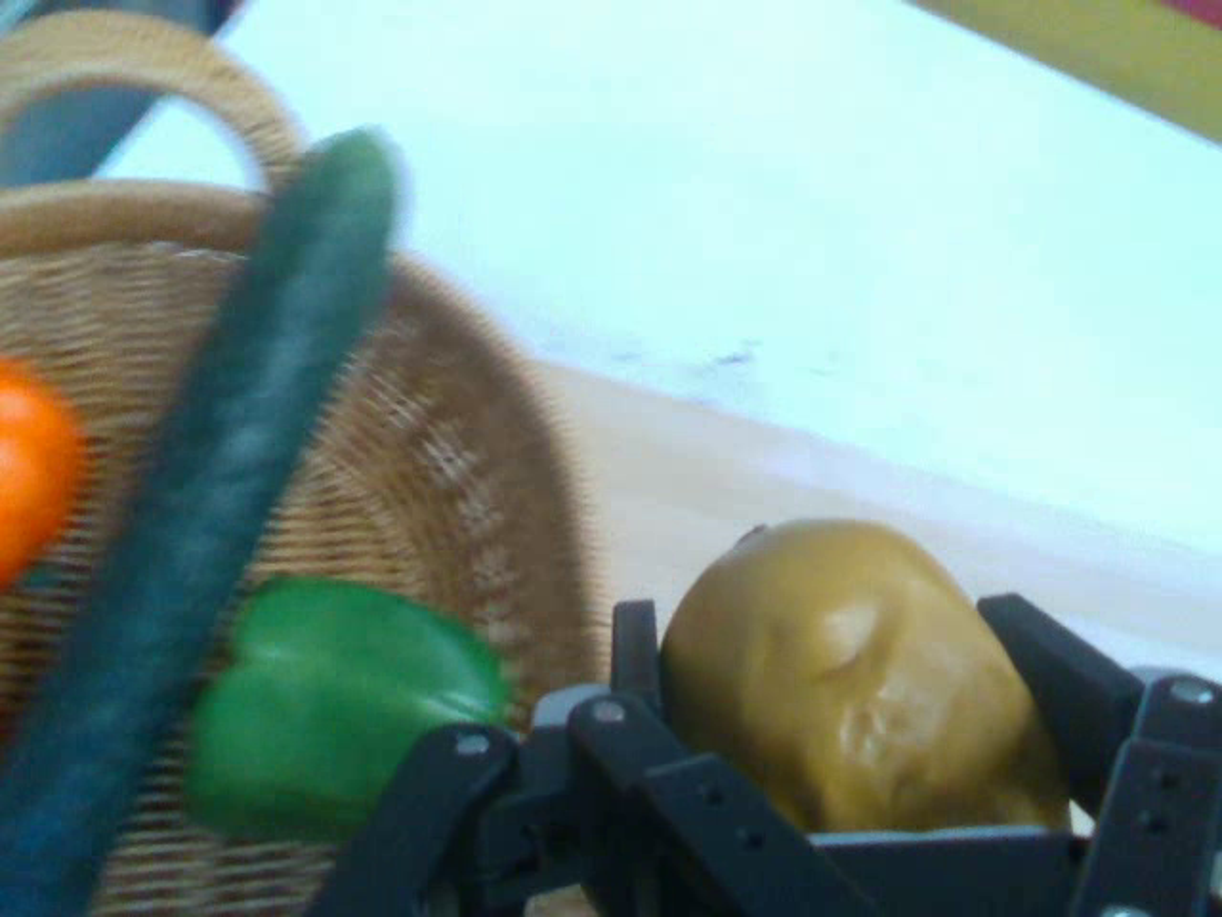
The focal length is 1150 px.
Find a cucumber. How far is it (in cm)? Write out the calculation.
Position in the image: (210, 495)
Opposite edges: (133, 499), (253, 556)
Apparent span = sqrt((253 - 133)**2 + (556 - 499)**2) = 133 px
Actual span ~ 3.3 cm
Depth = focal length * actual span / apparent span = 1150 * 3.3 / 133 = 28.5 cm
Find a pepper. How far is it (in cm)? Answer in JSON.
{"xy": [335, 700], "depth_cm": 30.3}
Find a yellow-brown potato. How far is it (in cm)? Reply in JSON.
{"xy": [862, 681], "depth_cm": 14.3}
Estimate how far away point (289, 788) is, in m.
0.295
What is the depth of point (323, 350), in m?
0.299
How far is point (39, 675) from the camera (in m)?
0.349
